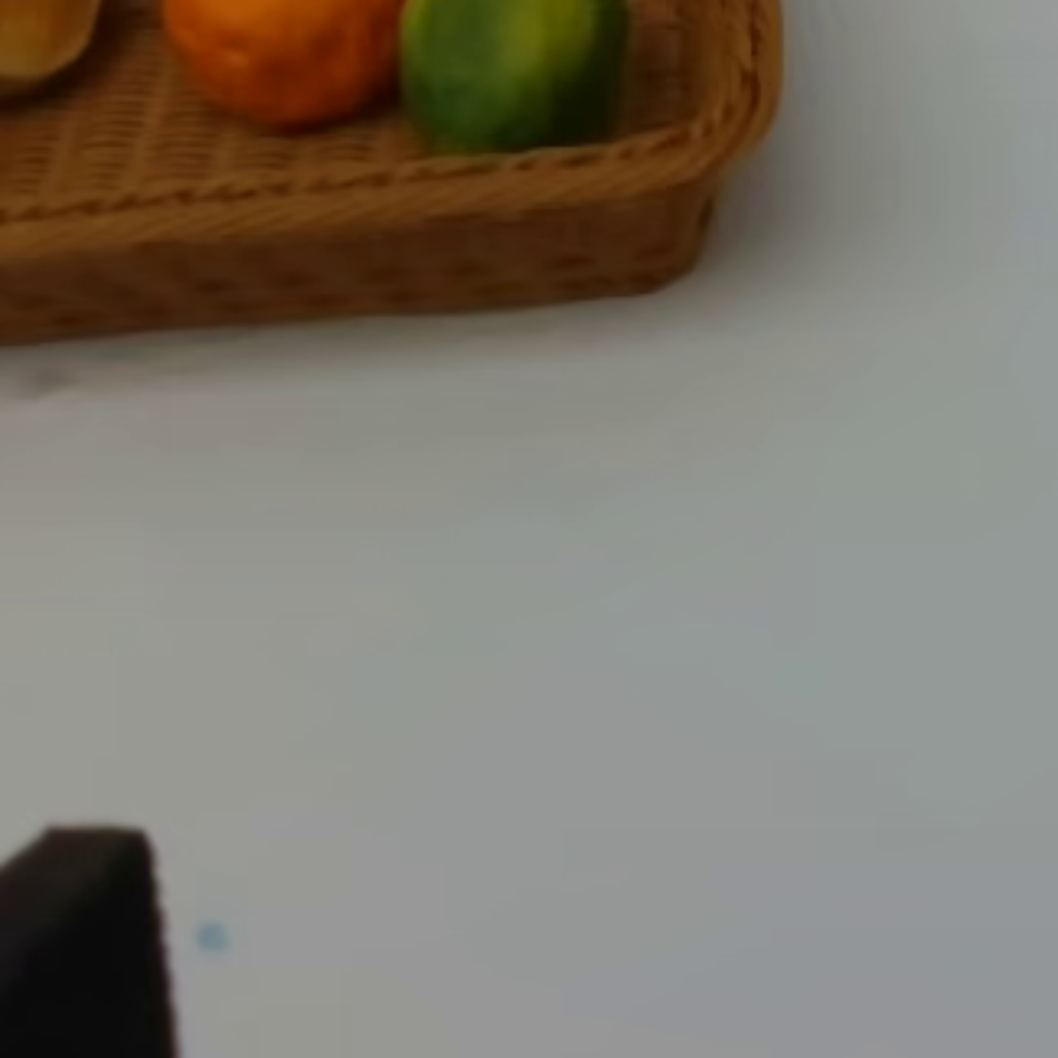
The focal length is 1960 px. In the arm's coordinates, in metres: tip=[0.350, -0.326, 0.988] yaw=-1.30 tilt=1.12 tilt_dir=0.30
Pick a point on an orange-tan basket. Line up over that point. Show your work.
Orange-tan basket: at (285, 249)
Where the gripper would land: below the image
Error right in the image ≈ -0.147 m
Error up in the image ≈ 0.323 m
Image right, in the arm's axes = (cos(yaw), sin(yaw)) = (cos(-1.30), sin(-1.30)) = (0.267, -0.964)
Image up, in the arm's axes = (-sin(yaw), cos(yaw)) = (0.964, 0.267)
Move = error right × image right + error up × image up = -0.147 × (0.267, -0.964) + 0.323 × (0.964, 0.267) = (0.272, 0.228) m
Goal = tip + move = (0.350, -0.326) + (0.272, 0.228) = (0.622, -0.098) m
Length of the move = √(0.272² + 0.228²) = 0.355 m
Already lined up (within 0.02 m)? 0.355 ≥ 0.02, so no
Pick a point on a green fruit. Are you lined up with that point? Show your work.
Green fruit: at (514, 40)
Where the gripper would land: below the image
Error right in the image ≈ -0.087 m
Error up in the image ≈ 0.376 m
Image right, in the arm's axes = (cos(yaw), sin(yaw)) = (cos(-1.30), sin(-1.30)) = (0.267, -0.964)
Image up, in the arm's axes = (-sin(yaw), cos(yaw)) = (0.964, 0.267)
Move = error right × image right + error up × image up = -0.087 × (0.267, -0.964) + 0.376 × (0.964, 0.267) = (0.339, 0.184) m
Goal = tip + move = (0.350, -0.326) + (0.339, 0.184) = (0.689, -0.142) m
Length of the move = √(0.339² + 0.184²) = 0.386 m
Lined up (within 0.02 m)? 0.386 ≥ 0.02, so no
